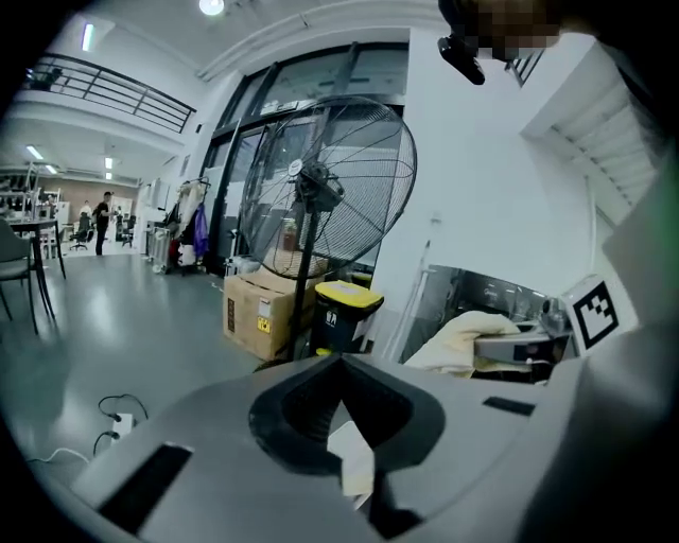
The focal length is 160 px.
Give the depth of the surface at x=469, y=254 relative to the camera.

Approximately 100.3 cm.

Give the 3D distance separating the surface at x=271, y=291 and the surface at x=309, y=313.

I get 49.7 cm.

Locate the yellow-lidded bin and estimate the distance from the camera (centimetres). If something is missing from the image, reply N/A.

x=346, y=314, 96.7 cm

